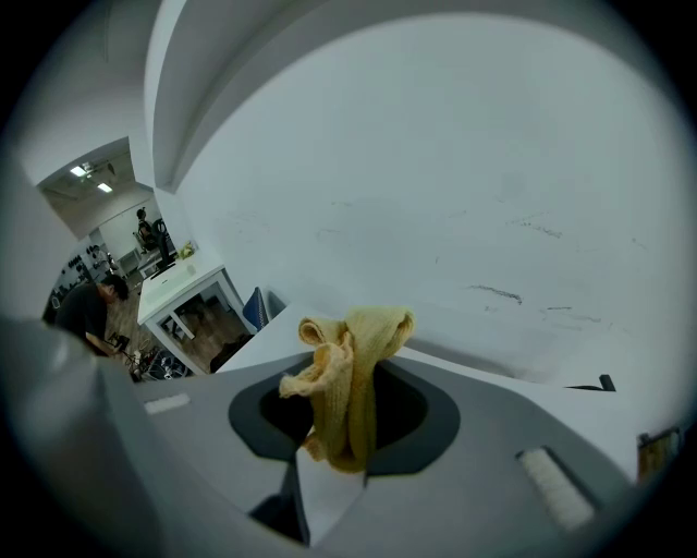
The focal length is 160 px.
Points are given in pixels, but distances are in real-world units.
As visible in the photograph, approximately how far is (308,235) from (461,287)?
0.931 feet

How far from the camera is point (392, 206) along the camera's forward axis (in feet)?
0.68

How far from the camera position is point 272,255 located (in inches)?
17.57

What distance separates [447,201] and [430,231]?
4.3 cm

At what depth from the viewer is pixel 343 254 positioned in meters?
0.30

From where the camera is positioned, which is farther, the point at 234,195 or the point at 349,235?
the point at 234,195

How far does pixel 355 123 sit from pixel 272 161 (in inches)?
7.56

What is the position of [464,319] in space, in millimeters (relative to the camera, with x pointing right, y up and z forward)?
(185, -72, 226)

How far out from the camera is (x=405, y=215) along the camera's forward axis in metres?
0.20

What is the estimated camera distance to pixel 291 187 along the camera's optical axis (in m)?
0.28

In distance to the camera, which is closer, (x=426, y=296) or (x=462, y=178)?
(x=462, y=178)

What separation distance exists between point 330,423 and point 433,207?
227 millimetres

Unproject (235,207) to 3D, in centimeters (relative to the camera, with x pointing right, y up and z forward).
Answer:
(-35.7, 21.2, 43.9)

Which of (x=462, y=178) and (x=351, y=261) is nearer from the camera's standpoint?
(x=462, y=178)

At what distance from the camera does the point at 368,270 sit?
28.5 cm

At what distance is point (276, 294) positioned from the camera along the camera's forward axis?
0.58m

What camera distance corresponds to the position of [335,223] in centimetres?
27.1
